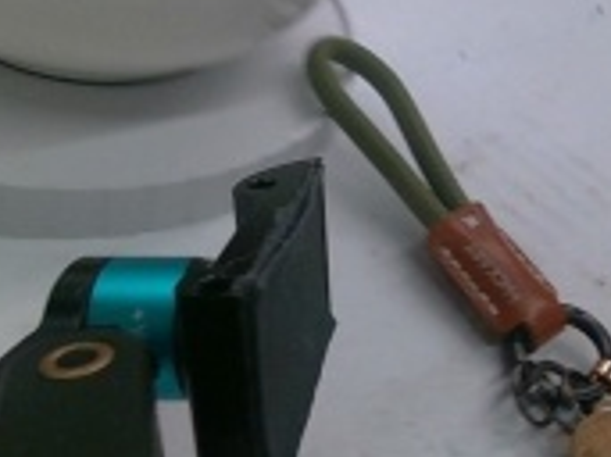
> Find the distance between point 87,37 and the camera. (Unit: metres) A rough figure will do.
0.17 m
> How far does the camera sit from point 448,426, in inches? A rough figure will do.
7 in
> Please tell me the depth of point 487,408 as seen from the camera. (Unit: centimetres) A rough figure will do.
18 cm
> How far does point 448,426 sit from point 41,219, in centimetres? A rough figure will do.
10 cm
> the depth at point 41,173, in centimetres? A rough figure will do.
18 cm
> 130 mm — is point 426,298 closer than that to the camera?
No
